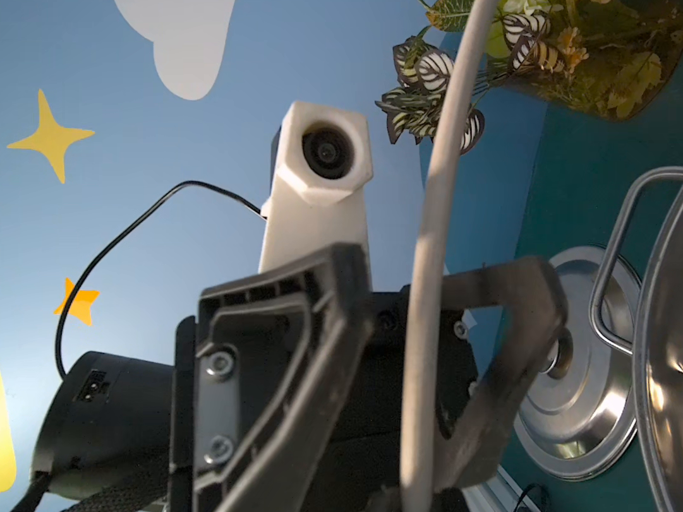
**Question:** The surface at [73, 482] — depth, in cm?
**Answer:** ~18.0 centimeters

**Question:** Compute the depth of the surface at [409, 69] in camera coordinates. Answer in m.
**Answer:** ~0.545 meters

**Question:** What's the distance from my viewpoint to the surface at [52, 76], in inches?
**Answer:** ~24.4 inches

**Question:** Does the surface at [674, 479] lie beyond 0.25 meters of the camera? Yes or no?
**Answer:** No

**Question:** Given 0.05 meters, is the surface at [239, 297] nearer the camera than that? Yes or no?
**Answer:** No

